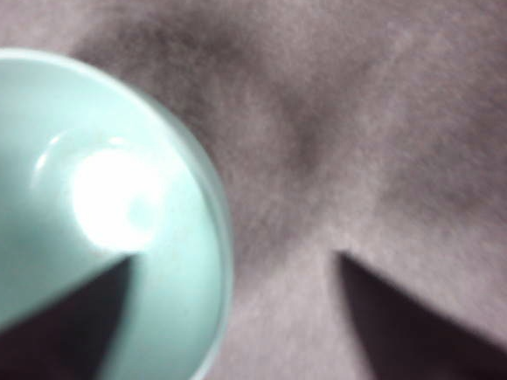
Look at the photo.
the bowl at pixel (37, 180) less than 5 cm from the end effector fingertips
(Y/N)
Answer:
N
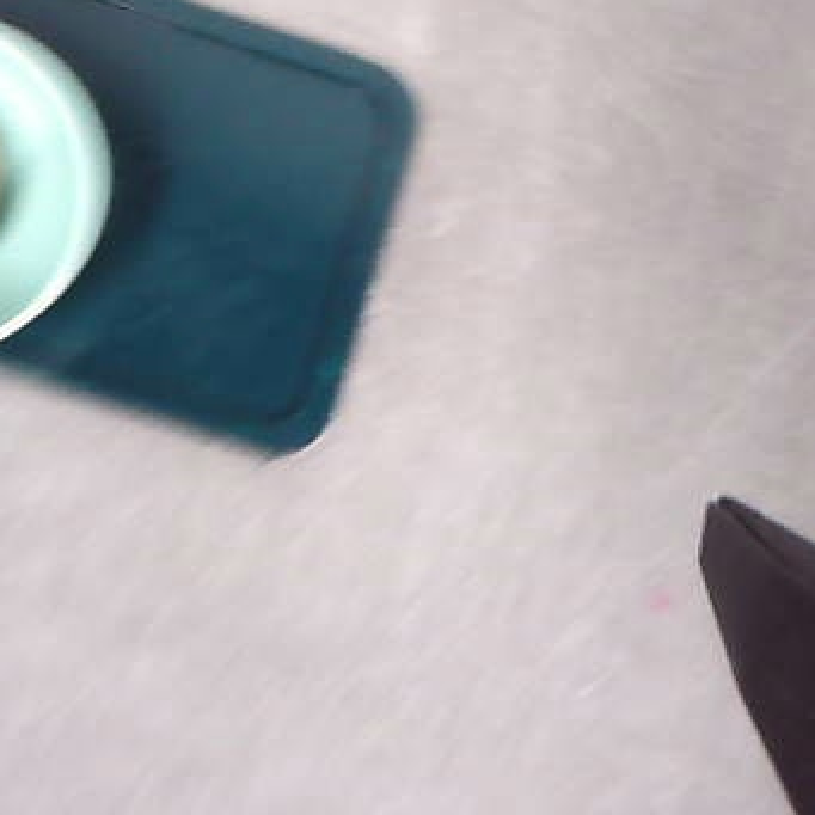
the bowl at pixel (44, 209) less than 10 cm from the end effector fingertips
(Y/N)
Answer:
N
